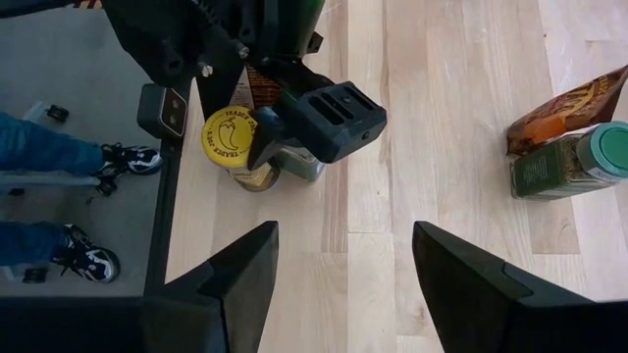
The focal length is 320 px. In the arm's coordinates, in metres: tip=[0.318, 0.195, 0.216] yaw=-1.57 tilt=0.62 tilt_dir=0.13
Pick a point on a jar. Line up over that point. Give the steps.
Jar: pixel (579, 165)
Where the gripper would land: (346, 251)
Gap right in the picture: about 0.183 m
Gap up in the picture: about 0.063 m
Picture right, in the arm's axes = (cos(yaw), sin(yaw)) = (cos(-1.57), sin(-1.57)) = (0.001, -1.000)
Picture up, in the arm's axes = (-sin(yaw), cos(yaw)) = (1.000, 0.001)
Move = gap right * picture right + gap up * picture up = 0.183 * (0.001, -1.000) + 0.063 * (1.000, 0.001) = (0.063, -0.183) m
Goal = tip + move = (0.318, 0.195) + (0.063, -0.183) = (0.381, 0.012) m
Distance to move = sqrt(0.063^2 + (-0.183)^2) = 0.194 m
Lined up before moving (within 0.02 m)? 0.194 >= 0.02, so no
